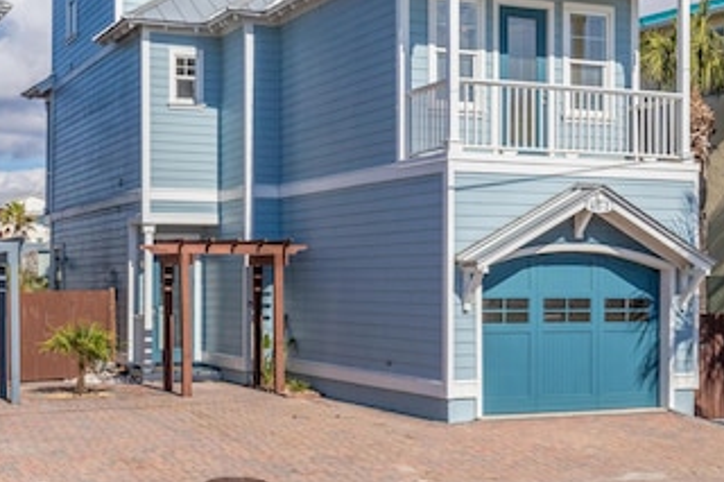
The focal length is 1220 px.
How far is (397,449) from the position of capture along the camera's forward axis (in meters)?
15.5

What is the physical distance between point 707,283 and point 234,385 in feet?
37.3

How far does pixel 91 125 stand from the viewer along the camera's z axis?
2741 centimetres

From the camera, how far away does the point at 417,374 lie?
18.0m

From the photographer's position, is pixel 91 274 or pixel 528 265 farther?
pixel 91 274

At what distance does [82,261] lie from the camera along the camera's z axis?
28.6m

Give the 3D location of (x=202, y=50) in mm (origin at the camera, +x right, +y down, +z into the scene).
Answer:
(-3162, -3767, 24265)

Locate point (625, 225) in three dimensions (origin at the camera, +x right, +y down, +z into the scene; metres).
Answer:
(3.98, -0.24, 18.36)

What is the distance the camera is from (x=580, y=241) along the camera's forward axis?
1824 cm

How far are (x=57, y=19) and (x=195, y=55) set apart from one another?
24.9 feet

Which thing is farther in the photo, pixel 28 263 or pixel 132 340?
pixel 28 263

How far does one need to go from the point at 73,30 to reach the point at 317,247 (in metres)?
10.7

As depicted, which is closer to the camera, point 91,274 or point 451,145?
point 451,145

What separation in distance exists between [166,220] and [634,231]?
961 centimetres

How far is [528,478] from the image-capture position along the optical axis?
555 inches

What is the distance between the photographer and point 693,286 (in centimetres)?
1898

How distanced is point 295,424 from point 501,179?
15.1 feet

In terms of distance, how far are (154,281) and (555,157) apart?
31.4 ft

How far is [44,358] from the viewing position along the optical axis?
2298 cm

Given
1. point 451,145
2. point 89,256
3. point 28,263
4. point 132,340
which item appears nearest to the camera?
point 451,145

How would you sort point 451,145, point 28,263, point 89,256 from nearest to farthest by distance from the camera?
point 451,145 → point 89,256 → point 28,263

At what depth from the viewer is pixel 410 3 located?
1909cm

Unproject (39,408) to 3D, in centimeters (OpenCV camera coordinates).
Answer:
(-486, 252, 1837)
